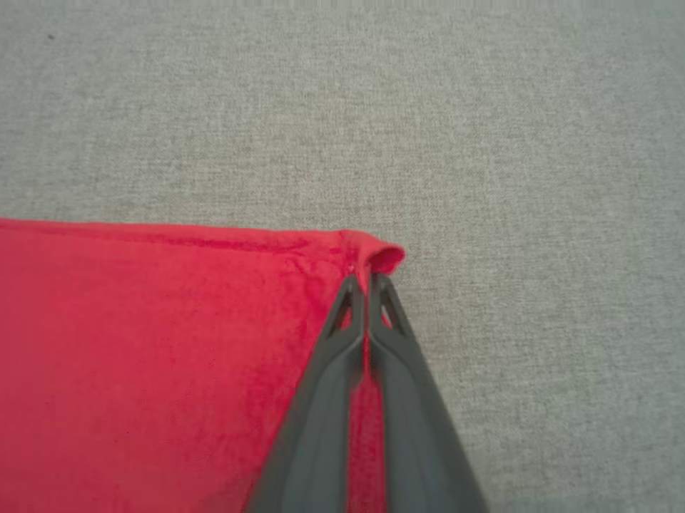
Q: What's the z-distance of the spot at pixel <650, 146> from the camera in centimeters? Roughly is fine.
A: Roughly 15 cm
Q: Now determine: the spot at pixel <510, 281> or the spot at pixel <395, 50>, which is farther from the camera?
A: The spot at pixel <395, 50>
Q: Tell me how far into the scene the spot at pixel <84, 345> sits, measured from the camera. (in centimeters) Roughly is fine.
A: Roughly 11 cm
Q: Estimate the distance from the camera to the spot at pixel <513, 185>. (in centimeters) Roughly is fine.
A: Roughly 14 cm
